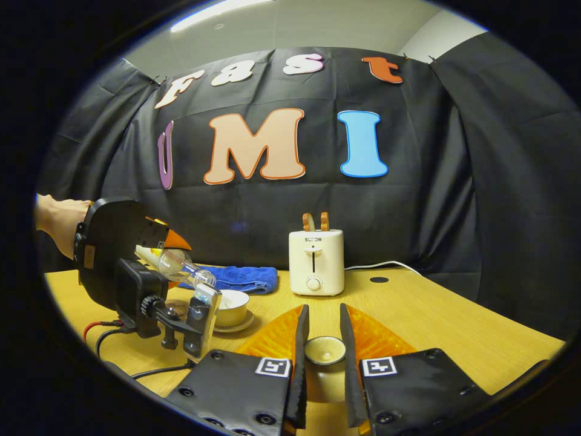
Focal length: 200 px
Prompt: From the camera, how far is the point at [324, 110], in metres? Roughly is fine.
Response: 0.64 m.

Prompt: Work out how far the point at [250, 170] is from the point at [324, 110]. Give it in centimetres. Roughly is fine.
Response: 39 cm.

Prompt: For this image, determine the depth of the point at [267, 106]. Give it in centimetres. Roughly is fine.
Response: 66 cm.

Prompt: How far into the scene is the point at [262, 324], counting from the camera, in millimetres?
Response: 296 mm.

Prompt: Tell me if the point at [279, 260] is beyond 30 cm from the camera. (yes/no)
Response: Yes.

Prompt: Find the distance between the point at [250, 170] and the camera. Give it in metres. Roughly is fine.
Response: 0.66 m.

